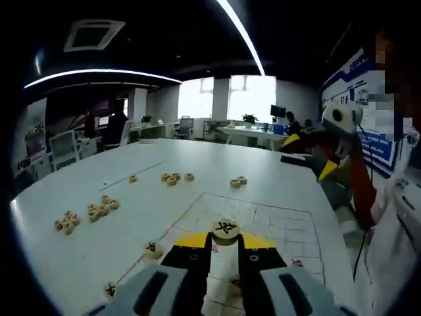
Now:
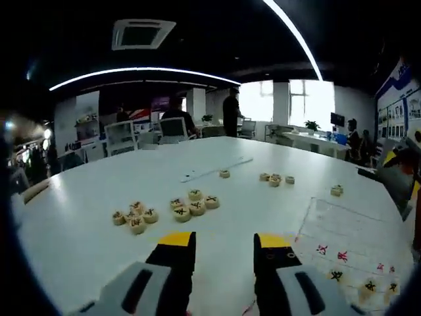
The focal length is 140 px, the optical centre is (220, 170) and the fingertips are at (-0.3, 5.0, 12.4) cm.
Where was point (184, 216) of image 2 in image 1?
[93, 217]
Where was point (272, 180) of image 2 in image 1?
[169, 179]
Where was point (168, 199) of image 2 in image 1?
[86, 205]
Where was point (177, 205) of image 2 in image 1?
[91, 209]
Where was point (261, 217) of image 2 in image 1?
[151, 213]
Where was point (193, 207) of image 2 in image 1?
[100, 209]
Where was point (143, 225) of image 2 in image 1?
[71, 227]
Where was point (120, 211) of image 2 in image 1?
[58, 220]
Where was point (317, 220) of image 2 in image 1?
[199, 214]
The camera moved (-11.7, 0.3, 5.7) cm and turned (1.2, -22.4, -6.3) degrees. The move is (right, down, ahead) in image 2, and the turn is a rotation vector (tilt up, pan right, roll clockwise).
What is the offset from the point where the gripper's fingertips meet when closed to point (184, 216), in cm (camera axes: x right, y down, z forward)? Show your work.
Same point in image 1: (93, 217)
Lens distortion: too large to triangulate
Depth by eye ≈ 19.8 cm
Right of the camera ≈ -5.4 cm
Down from the camera ≈ 6.9 cm
Offset = (right, down, depth) − fingertips = (-5.4, 6.9, 19.8) − (-0.3, 5.0, 12.4) = (-5.1, 1.9, 7.4) cm
Would the fingertips close on that exact spot? no
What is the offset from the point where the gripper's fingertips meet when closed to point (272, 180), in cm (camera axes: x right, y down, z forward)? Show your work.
Same point in image 1: (169, 179)
Lens distortion: too large to triangulate
Depth by eye ≈ 32.2 cm
Right of the camera ≈ 12.6 cm
Down from the camera ≈ 2.3 cm
Offset = (right, down, depth) − fingertips = (12.6, 2.3, 32.2) − (-0.3, 5.0, 12.4) = (12.9, -2.7, 19.8) cm
Would the fingertips close on that exact spot? no
